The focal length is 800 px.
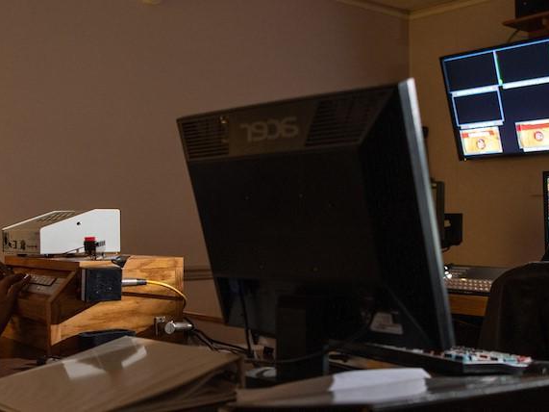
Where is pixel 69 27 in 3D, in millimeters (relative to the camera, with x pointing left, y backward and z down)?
(962, -3752, -838)

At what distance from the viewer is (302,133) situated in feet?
3.14

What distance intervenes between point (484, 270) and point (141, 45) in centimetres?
199

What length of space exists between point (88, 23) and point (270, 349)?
2.79m

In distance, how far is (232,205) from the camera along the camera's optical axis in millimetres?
1083

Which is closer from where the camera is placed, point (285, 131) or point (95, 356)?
point (285, 131)

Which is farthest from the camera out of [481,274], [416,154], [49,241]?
[481,274]

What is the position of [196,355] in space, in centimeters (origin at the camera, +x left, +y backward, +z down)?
(11, -111, 21)

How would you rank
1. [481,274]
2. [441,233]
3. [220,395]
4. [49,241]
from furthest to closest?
[441,233]
[481,274]
[49,241]
[220,395]

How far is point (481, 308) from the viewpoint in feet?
9.49

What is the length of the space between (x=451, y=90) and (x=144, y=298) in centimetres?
272

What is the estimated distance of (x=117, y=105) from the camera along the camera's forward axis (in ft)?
12.9

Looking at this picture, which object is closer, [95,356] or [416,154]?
[416,154]

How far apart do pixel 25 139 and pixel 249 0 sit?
5.05ft

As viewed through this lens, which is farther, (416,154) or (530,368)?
(530,368)

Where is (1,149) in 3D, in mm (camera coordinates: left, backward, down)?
(1219, -3557, -251)

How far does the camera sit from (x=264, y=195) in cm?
103

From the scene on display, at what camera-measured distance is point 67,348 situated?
175 centimetres

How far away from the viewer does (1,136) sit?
11.7ft

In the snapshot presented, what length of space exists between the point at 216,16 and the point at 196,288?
57.3 inches

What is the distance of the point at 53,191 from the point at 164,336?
2022mm

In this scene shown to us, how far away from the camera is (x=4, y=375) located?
1.42 meters

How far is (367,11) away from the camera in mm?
5018
